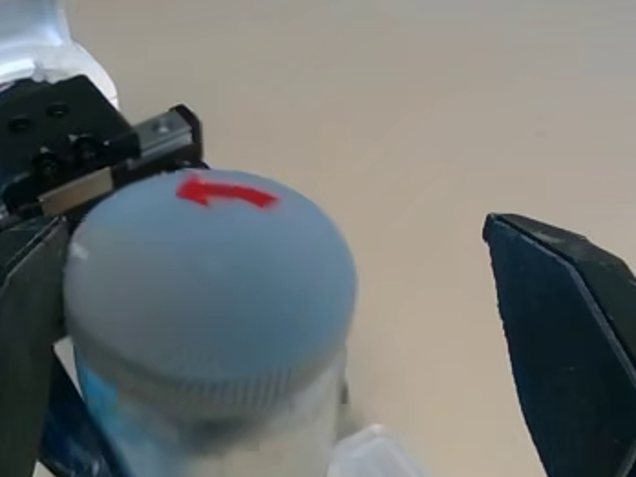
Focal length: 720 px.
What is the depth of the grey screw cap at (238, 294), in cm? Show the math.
True size ≈ 5.2 cm
Endpoints: (64, 294), (355, 294)
Size in pixels = 355 − 64 = 291 px
Depth = focal length × true size ÷ size in pixels = 720 × 5.2 ÷ 291 = 12.9 cm
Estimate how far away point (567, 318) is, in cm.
9.7
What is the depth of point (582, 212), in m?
0.475
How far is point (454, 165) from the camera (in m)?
0.513
